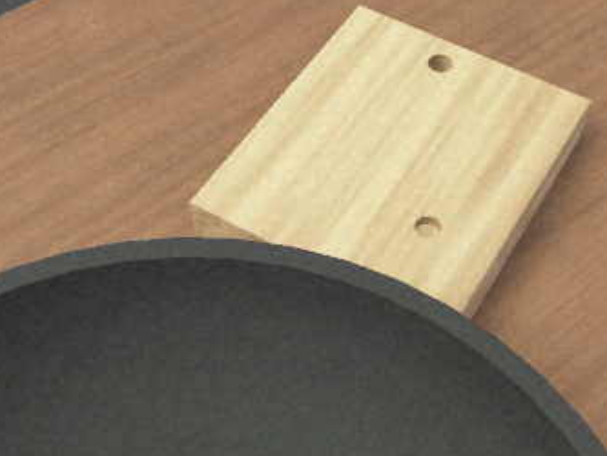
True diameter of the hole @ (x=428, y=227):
0.7 centimetres
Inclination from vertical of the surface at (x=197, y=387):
47 degrees
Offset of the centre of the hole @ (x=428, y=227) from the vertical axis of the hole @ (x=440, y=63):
5.8 centimetres
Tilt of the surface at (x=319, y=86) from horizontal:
0 degrees
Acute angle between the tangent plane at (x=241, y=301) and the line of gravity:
21 degrees
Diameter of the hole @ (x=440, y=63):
0.7 centimetres
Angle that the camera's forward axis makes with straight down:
36 degrees
